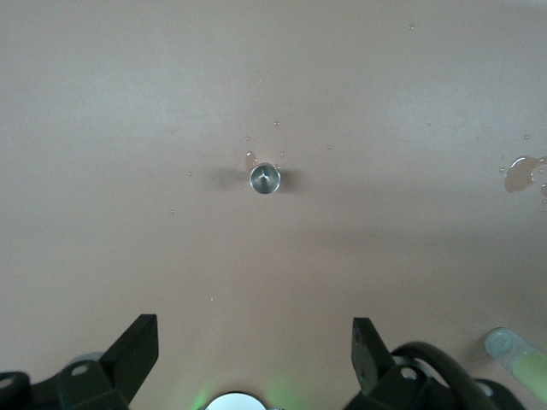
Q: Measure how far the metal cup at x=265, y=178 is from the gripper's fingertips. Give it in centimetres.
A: 38.6
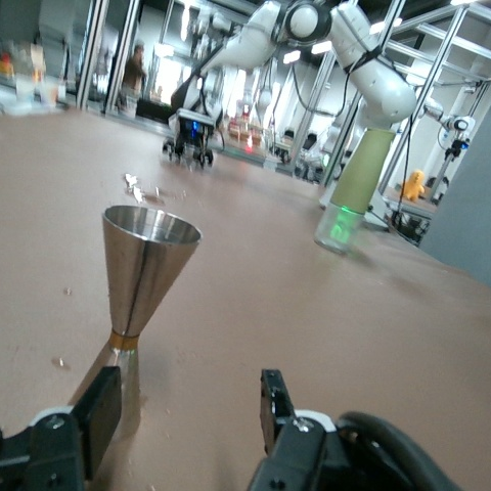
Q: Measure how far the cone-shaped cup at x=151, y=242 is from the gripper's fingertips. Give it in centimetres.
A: 6.7
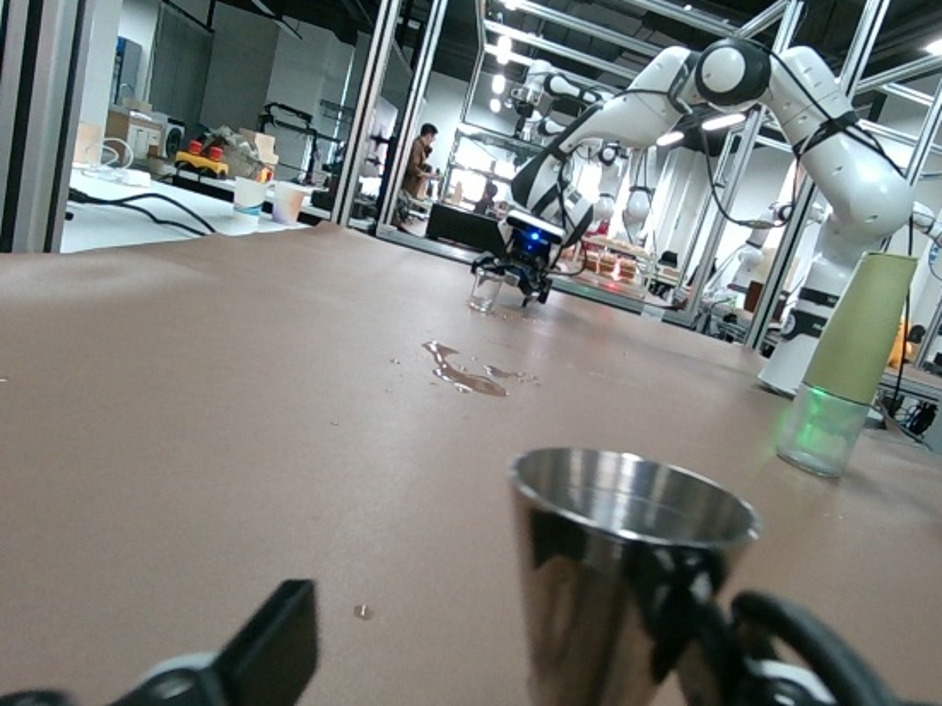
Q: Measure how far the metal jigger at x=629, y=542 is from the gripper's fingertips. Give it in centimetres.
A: 5.3
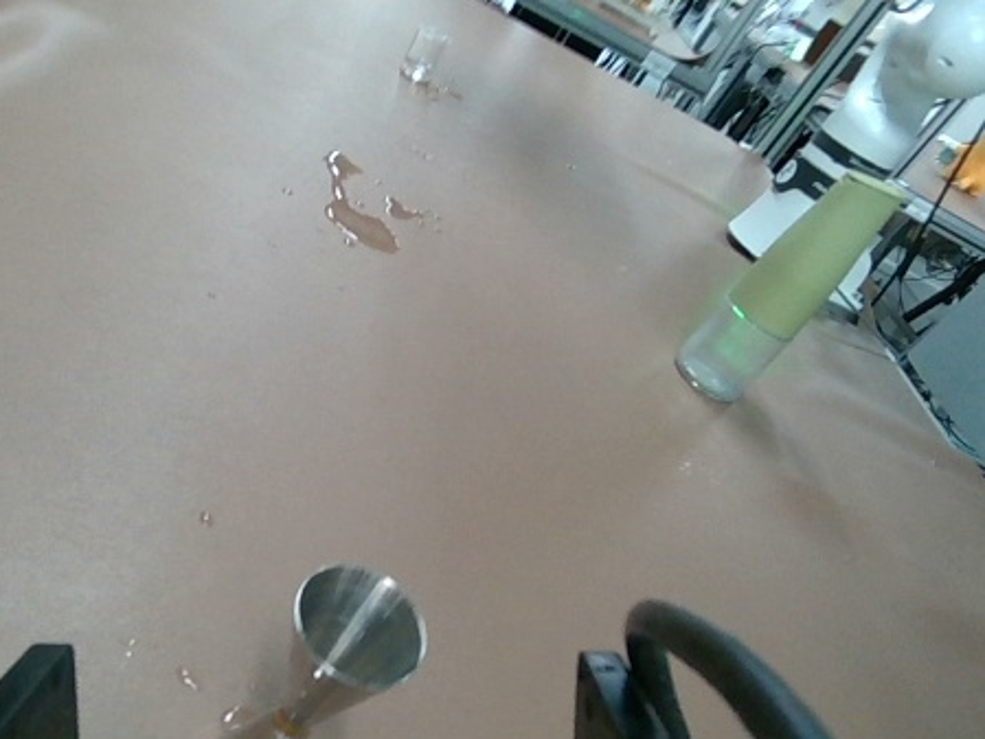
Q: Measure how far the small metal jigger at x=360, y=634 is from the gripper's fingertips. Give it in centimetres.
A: 13.5
